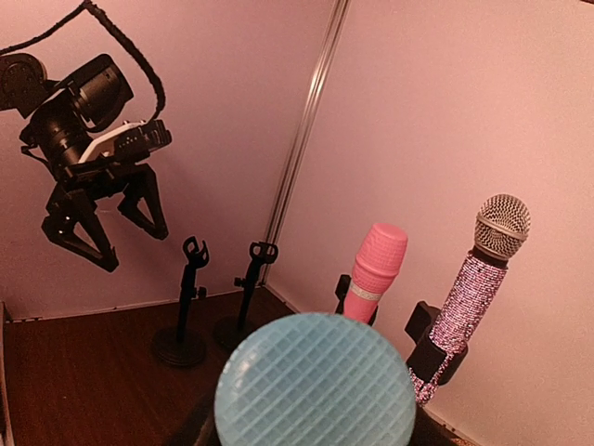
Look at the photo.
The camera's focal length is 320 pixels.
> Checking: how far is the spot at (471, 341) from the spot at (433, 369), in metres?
0.385 metres or so.
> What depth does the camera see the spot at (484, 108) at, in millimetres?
It's 526 millimetres away.
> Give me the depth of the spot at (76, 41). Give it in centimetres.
The camera is 39.1 centimetres from the spot at (76, 41).
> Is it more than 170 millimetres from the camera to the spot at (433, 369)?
yes
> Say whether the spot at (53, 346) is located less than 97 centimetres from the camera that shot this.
yes
